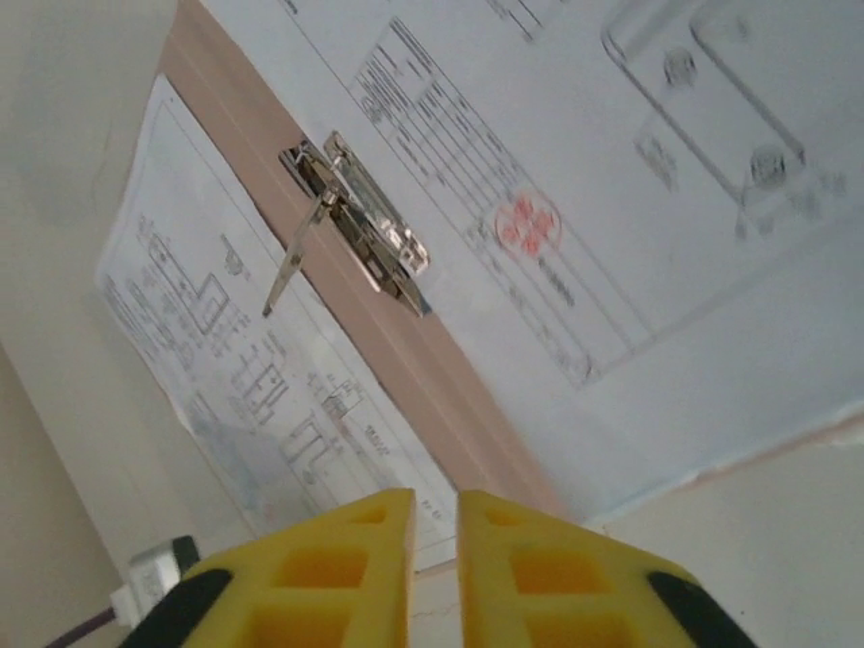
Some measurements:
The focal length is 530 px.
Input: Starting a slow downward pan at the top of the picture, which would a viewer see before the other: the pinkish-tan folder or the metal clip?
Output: The metal clip
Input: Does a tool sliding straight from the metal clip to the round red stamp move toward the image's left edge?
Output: No
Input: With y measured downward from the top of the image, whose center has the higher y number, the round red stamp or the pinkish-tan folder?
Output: The pinkish-tan folder
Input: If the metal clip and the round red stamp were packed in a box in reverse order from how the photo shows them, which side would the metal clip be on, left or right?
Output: Right
